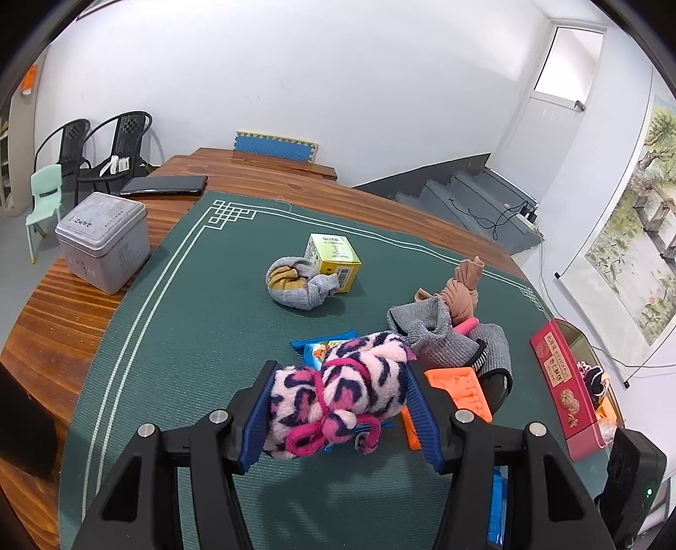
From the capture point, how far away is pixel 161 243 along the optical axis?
0.253 metres

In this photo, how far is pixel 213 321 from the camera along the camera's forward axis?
8.41 inches

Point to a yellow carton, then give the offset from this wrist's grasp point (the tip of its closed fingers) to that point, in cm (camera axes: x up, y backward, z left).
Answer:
(336,258), offset (7.5, -13.5, 0.6)

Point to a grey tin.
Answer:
(104, 241)

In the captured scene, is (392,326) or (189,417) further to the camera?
(392,326)

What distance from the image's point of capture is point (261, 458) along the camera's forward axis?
14.8 cm

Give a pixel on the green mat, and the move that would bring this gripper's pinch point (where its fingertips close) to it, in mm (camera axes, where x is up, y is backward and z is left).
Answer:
(190,339), offset (0, -63, 129)

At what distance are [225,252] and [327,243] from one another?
0.401 feet

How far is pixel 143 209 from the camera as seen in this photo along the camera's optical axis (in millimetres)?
199

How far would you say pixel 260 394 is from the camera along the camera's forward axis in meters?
0.083

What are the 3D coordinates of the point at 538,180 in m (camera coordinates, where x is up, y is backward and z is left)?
(0.840, -1.311, -1.395)

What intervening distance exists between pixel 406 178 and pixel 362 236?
178.4 cm

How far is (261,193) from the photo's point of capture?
1.381ft

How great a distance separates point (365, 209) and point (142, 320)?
44.4cm

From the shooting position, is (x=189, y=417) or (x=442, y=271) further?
(x=442, y=271)

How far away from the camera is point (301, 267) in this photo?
249 mm

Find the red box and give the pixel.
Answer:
[562,381]

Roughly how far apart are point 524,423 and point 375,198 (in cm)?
54.2

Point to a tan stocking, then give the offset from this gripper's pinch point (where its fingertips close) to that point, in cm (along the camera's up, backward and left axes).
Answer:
[461,292], offset (4.2, -16.8, -14.8)

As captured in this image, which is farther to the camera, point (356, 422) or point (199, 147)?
point (199, 147)

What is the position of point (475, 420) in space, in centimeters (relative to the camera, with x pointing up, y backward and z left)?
(-3.9, -6.8, -4.2)

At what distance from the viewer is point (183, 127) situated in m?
1.288

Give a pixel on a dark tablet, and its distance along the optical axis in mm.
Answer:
[165,185], 343 mm
